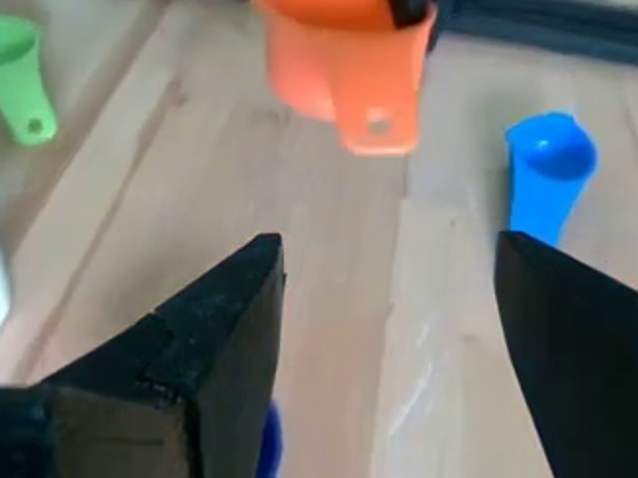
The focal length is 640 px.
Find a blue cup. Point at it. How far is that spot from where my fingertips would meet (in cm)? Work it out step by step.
Where the fingertips would meet: pixel (386, 257), depth ≈ 10.9 cm
Blue cup: pixel (550, 145), depth ≈ 47.7 cm
Ahead = object depth - fingertip depth = 47.7 - 10.9 = 36.8 cm
Right of the fingertips ≈ 16.0 cm
Down from the fingertips ≈ -2.1 cm
Straight-line distance = √(ahead² + right² + down²) = √(36.8² + 16.0² + (-2.1)²) = 40.2 cm
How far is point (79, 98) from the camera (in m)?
0.50
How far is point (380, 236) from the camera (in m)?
0.43
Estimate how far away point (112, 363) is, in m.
0.06
